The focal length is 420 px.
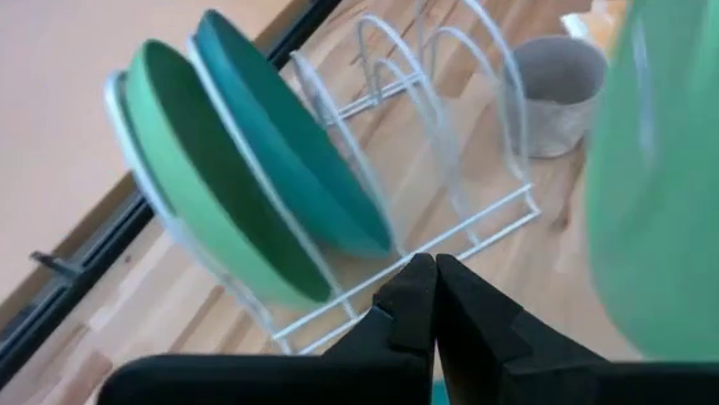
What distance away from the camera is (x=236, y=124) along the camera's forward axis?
0.858 ft

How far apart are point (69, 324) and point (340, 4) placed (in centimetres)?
59.0

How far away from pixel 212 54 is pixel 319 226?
5.18 inches

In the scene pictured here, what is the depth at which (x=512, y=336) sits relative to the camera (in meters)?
0.062

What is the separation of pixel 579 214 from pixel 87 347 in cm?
53.9

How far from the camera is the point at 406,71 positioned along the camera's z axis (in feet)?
1.879

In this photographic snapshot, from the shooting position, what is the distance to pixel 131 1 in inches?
33.85

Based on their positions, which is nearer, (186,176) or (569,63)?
(186,176)

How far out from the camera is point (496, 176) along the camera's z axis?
17.98 inches

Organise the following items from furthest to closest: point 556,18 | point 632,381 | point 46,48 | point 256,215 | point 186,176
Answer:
point 46,48
point 556,18
point 256,215
point 186,176
point 632,381

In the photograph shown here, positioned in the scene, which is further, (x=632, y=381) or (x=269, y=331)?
(x=269, y=331)

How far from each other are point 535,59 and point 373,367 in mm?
476

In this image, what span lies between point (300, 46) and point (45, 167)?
420 millimetres

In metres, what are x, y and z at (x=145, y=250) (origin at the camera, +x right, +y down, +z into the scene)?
(-0.256, 0.058, 0.511)

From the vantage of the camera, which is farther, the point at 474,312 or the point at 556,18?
the point at 556,18

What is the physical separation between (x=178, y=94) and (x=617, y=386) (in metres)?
0.294

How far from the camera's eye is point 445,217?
0.445 m

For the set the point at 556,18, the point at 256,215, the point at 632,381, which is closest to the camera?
the point at 632,381

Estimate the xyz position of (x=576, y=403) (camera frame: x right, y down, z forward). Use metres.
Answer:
(0.020, 0.019, 0.037)

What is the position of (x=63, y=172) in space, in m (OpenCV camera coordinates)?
(-0.427, -0.044, 0.619)

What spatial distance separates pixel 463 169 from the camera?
47.0 cm

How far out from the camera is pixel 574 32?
52.4 centimetres

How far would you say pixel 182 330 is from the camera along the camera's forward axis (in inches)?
17.58
